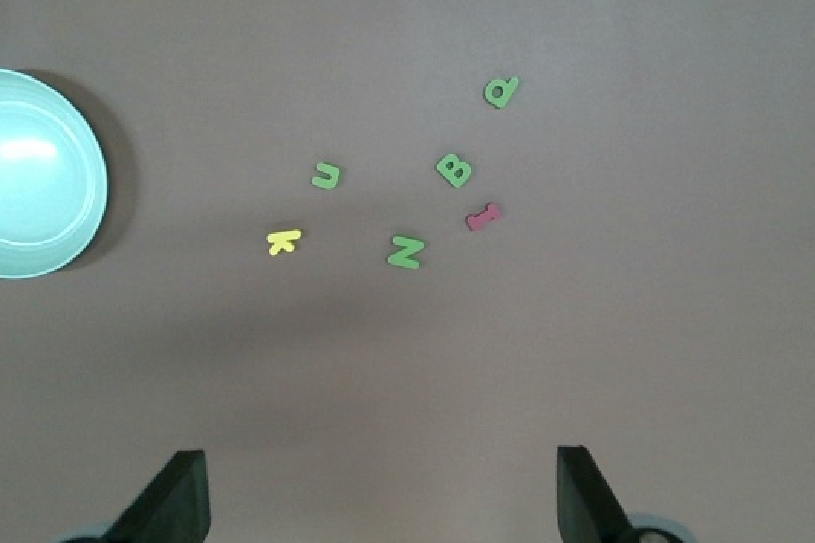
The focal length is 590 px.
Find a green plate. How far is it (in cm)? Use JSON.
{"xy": [16, 158], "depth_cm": 56.9}
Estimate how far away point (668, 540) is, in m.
0.103
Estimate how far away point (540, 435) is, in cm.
64.1
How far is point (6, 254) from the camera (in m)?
0.580
